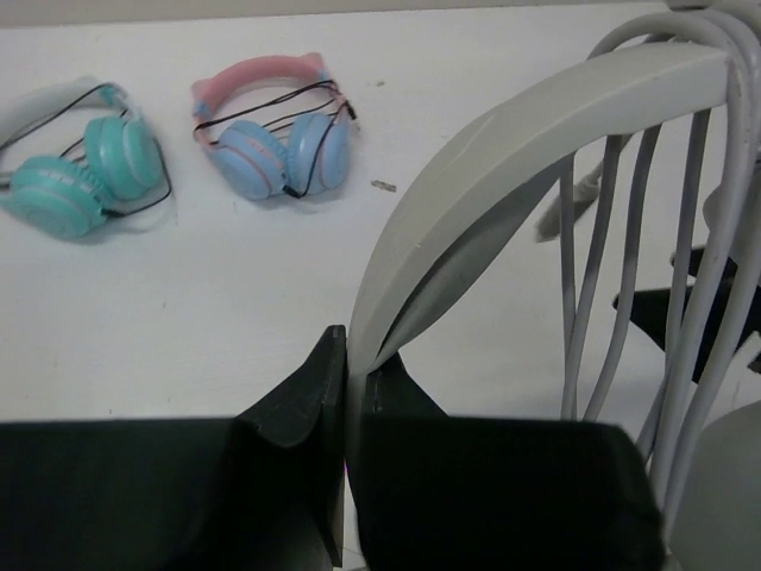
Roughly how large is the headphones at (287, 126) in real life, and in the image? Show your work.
True size ≈ 17.4 cm
Endpoints: (194, 132), (347, 123)
Size in the image = √((347 - 194)² + (132 - 123)²) = 153 px
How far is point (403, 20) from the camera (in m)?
0.684
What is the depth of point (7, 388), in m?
0.424
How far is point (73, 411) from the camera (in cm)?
42.2
